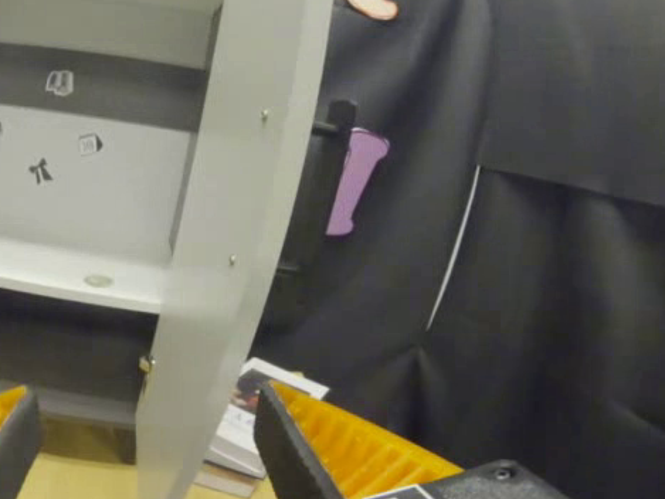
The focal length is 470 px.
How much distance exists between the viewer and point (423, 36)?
1.100 meters

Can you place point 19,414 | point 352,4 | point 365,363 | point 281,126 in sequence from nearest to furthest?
point 19,414
point 281,126
point 352,4
point 365,363

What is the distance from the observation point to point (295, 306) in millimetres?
1219

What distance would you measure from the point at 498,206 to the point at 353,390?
29.03 inches

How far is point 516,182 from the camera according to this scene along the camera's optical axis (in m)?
1.135

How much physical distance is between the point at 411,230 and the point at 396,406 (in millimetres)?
662

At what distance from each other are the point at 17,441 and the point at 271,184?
0.186m

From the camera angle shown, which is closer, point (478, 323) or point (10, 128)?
point (10, 128)

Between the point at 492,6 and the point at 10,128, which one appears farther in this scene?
the point at 492,6

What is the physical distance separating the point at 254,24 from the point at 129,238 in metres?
0.500

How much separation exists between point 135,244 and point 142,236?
0.021 metres

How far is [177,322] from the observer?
0.426 m

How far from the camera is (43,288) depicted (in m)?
0.450

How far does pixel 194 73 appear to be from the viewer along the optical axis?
0.634 metres

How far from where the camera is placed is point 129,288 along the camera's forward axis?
0.527 metres

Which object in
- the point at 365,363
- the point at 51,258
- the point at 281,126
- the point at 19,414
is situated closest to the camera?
the point at 19,414

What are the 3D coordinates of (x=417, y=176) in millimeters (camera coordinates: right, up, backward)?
(240, 210, -1207)

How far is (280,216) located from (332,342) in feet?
3.604

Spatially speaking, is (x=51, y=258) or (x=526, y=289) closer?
(x=51, y=258)

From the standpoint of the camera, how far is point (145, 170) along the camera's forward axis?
658mm

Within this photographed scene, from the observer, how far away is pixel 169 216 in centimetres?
69.8

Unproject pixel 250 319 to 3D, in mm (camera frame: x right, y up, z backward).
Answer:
(-47, -47, -263)

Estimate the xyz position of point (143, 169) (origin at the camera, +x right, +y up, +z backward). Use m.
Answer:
(-0.291, 0.144, -0.657)
